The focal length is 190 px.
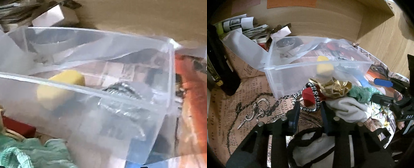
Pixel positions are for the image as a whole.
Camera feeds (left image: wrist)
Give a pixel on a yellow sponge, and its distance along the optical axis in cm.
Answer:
(58, 92), 14.9 cm

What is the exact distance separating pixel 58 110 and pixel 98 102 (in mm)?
43

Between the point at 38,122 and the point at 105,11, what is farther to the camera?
the point at 105,11

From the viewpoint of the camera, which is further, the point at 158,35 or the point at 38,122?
the point at 158,35

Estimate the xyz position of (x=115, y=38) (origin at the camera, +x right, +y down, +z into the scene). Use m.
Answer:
(0.020, -0.067, 0.274)

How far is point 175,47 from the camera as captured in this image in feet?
1.189

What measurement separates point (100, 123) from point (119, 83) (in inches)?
3.53

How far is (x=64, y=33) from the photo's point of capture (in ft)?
0.970

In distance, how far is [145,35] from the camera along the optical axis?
1.264 feet

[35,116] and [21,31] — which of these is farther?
[21,31]

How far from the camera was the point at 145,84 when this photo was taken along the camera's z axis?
29.1cm

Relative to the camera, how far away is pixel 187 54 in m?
0.369

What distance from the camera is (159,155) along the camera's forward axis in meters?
0.176

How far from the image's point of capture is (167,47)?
0.837 ft

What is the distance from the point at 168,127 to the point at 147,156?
65 millimetres

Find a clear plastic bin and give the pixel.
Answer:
(3, 85)

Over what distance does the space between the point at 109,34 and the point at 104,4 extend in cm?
14.2

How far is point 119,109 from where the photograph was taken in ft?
0.458

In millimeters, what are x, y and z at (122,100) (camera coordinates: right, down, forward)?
(14, 12, 133)
